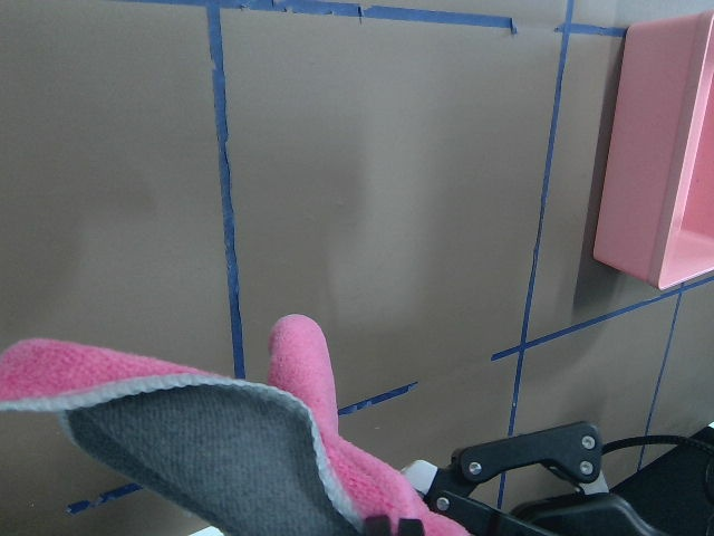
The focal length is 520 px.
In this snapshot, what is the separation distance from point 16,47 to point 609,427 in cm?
98.1

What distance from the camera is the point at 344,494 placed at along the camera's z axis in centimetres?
17.2

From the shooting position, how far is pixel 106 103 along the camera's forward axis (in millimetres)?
359

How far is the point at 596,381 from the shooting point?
2.756 ft

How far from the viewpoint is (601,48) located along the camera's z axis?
1.986 feet

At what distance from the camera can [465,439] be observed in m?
0.701

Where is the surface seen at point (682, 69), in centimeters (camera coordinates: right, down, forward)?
(35.5, -22.0, 56.5)

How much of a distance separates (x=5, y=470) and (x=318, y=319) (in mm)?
280

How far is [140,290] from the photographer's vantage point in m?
0.411

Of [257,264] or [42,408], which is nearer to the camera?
[42,408]

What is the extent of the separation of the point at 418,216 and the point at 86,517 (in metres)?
0.411

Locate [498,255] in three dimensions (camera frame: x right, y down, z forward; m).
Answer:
(0.168, -0.019, 0.621)

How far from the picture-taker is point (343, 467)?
181mm

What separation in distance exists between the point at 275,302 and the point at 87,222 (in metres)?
0.170

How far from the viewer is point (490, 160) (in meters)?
0.566

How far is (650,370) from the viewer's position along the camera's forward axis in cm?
93.3

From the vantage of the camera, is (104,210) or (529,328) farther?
(529,328)

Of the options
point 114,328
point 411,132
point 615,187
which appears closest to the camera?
point 114,328

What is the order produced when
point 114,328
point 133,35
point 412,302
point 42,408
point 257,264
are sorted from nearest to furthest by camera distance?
point 42,408 → point 133,35 → point 114,328 → point 257,264 → point 412,302

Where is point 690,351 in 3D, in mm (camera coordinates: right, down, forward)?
(641, 154, 997)

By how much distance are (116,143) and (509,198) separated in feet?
1.369

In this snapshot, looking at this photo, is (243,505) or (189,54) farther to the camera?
(189,54)

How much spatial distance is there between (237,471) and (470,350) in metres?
0.512
